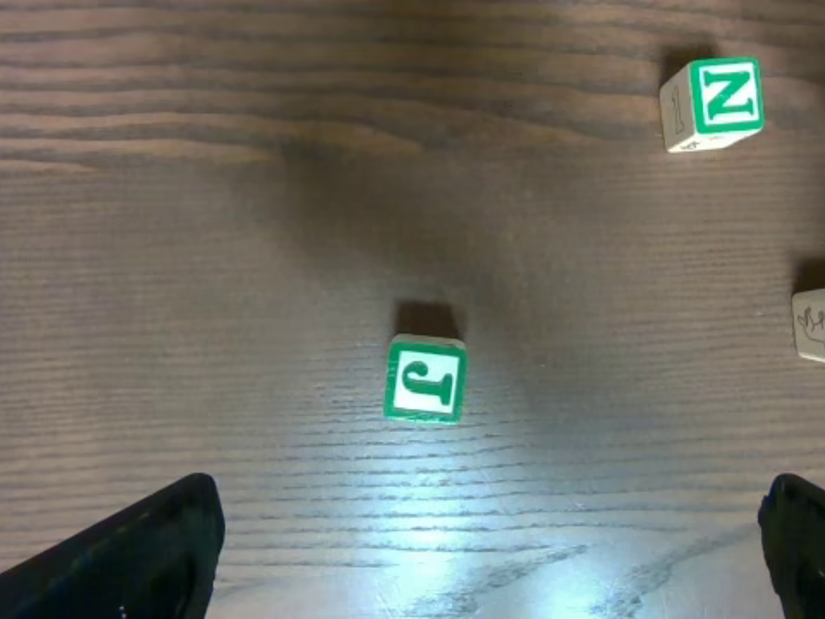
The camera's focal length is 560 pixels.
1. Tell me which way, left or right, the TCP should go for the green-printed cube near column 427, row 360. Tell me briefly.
Left.
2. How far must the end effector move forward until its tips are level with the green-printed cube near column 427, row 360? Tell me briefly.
4.4 inches or so.
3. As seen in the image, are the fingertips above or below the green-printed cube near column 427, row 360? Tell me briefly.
The fingertips appear below the green-printed cube near column 427, row 360 in the image.
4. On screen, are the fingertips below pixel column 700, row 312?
Yes.
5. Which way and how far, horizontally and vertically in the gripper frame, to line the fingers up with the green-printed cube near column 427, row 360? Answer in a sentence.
You'd move 0.9 inches to the left and 1.5 inches down.
